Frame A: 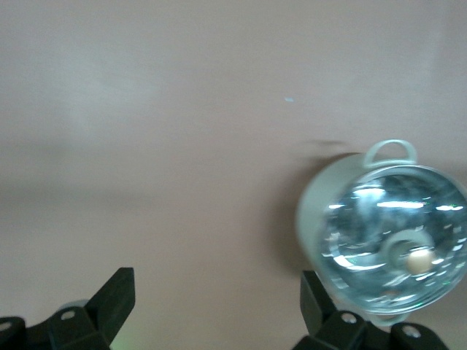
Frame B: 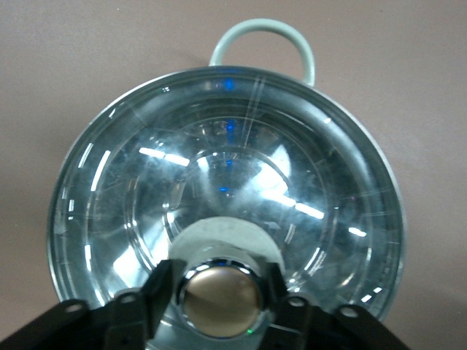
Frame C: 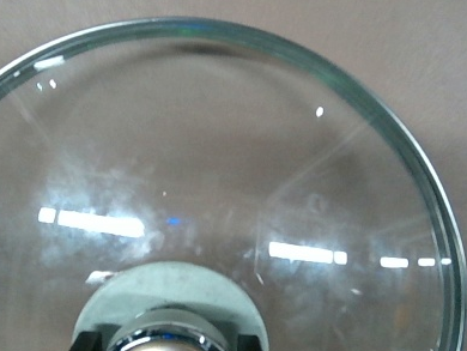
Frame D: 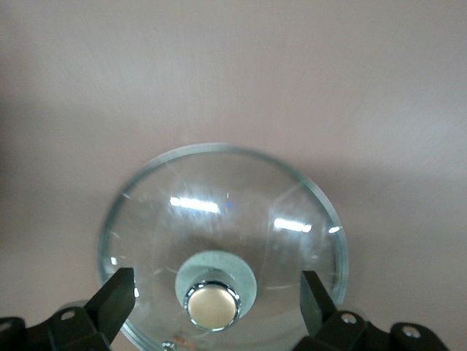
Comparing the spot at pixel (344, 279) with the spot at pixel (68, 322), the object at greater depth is the spot at pixel (344, 279).
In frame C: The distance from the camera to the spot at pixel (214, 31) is 18.5 cm.
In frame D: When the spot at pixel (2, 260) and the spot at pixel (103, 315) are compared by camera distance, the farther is the spot at pixel (2, 260).
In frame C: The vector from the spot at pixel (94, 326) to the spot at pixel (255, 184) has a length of 9.3 cm.
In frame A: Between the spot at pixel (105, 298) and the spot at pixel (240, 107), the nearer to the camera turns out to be the spot at pixel (105, 298).
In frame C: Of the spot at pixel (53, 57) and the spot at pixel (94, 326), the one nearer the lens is the spot at pixel (94, 326).
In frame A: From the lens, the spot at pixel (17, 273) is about 57.6 cm away.
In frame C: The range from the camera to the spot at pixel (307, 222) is 21.0 cm.
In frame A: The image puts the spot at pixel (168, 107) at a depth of 51.2 cm.
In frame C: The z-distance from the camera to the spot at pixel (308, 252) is 21.2 cm.
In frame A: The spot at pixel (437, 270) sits 44.7 cm from the camera.
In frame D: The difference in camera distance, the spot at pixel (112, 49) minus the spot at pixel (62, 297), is -4.3 cm.
